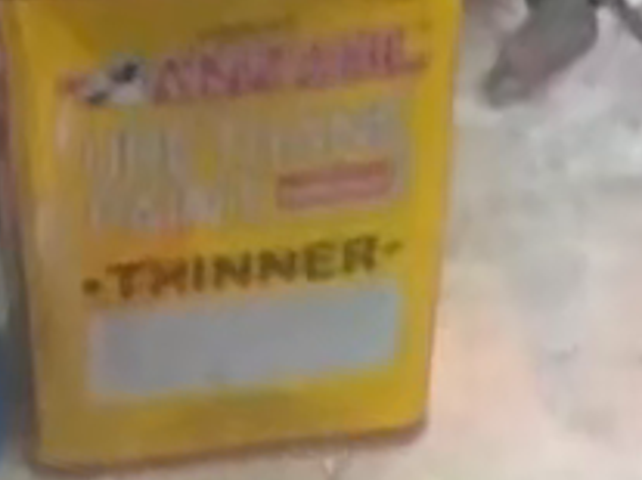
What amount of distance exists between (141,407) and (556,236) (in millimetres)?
243

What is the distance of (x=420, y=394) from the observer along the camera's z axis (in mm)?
831

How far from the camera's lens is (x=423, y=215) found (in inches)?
30.43

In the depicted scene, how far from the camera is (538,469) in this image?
853mm

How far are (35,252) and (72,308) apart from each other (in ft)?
0.11

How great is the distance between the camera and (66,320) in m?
0.77

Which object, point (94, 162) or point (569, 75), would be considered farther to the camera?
point (569, 75)

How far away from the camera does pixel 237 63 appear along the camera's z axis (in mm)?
692

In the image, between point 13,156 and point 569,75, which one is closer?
point 13,156

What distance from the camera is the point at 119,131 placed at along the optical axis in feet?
2.32

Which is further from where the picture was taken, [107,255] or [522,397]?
[522,397]

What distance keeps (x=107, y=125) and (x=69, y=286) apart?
7.8 centimetres

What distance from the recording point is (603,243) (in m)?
0.96

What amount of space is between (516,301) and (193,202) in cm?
25.6

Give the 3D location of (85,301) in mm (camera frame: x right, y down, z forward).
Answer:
(-86, 23, 763)

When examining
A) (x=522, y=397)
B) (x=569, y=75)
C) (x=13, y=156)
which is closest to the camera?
(x=13, y=156)

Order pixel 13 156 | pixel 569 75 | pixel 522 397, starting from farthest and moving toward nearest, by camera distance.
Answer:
pixel 569 75
pixel 522 397
pixel 13 156

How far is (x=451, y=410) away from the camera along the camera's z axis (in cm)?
87.9

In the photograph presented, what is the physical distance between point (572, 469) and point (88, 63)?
11.39 inches

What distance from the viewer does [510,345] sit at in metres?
0.92

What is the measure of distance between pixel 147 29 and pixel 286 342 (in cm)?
16.4

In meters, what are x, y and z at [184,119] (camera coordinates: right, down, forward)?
(-0.046, -0.041, 0.708)

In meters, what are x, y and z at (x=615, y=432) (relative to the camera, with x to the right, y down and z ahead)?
(0.120, 0.079, 0.873)
